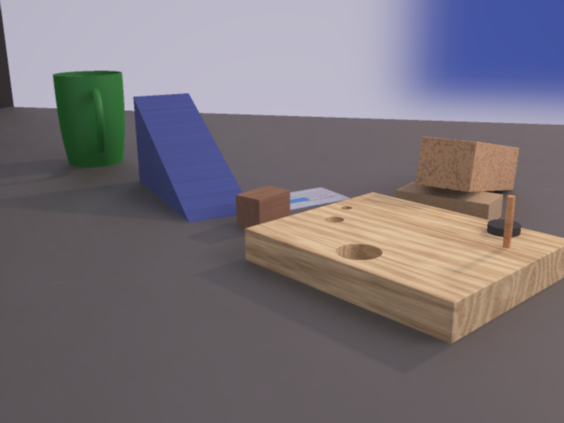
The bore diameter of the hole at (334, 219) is 16 mm.
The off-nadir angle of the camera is 73 deg.
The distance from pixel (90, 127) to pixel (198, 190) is 244 mm.
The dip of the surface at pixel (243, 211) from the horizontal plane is 90 deg.
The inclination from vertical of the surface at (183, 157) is 62 deg.
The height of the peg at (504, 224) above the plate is 6 mm.
